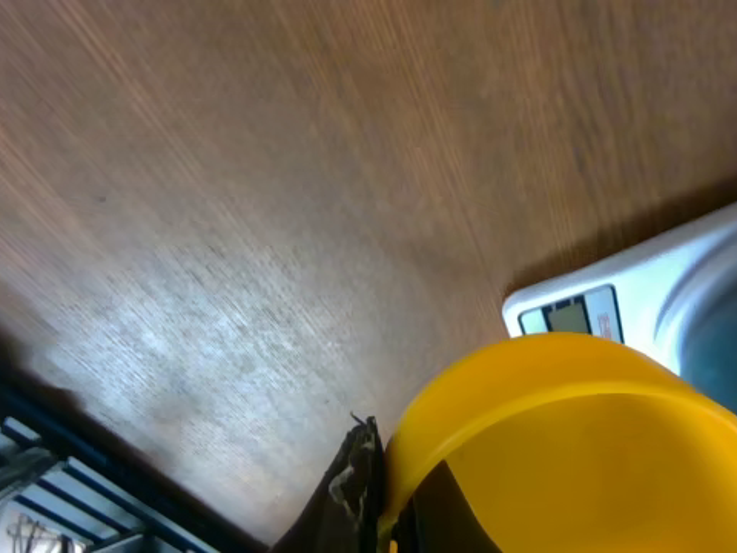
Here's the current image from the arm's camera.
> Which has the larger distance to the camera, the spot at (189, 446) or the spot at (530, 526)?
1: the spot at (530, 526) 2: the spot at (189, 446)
2: the spot at (189, 446)
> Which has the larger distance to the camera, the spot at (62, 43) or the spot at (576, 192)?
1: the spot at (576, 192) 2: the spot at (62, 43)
1: the spot at (576, 192)
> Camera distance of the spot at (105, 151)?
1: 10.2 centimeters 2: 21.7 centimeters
2: 21.7 centimeters
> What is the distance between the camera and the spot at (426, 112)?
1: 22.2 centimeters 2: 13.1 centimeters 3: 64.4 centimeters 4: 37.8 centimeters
1: 22.2 centimeters
